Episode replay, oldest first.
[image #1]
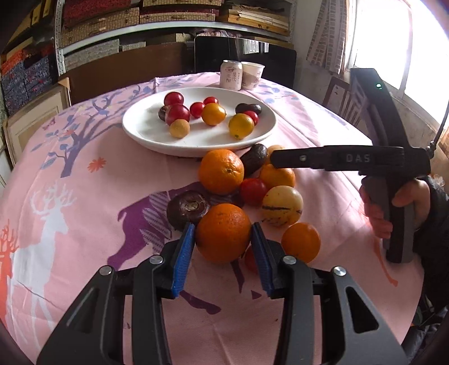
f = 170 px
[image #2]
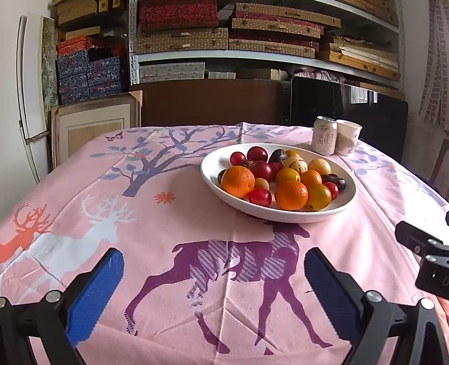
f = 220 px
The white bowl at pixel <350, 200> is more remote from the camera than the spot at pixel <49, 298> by 22.1 centimeters.
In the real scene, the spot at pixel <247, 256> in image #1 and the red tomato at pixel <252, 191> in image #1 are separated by 6.4 centimeters, point to point.
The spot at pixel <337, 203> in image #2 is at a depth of 30.0 centimeters.
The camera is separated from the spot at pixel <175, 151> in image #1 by 18.5 centimeters.
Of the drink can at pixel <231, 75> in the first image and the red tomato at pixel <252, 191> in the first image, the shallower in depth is the red tomato.
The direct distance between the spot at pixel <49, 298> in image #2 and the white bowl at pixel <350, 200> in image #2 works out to 32.9 centimeters.
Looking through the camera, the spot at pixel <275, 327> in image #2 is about 15.3 centimeters away.
